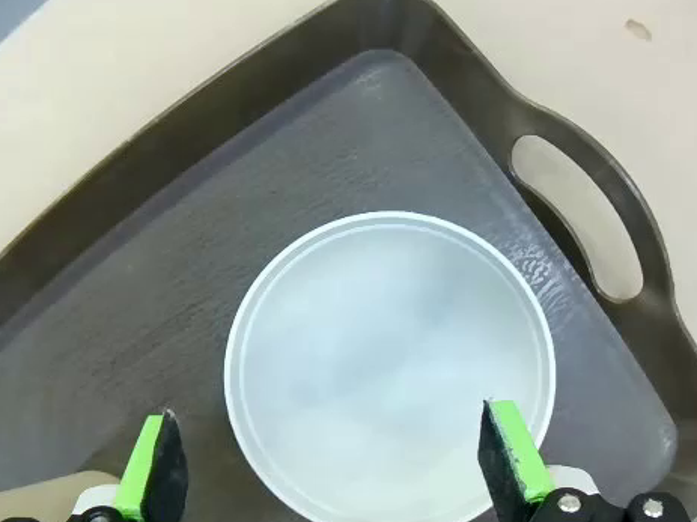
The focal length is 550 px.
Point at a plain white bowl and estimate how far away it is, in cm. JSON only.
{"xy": [390, 370], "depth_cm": 22.5}
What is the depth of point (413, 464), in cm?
21.5
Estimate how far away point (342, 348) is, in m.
0.227
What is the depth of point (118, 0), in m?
0.274
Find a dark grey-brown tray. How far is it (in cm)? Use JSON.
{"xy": [82, 348], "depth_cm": 24.6}
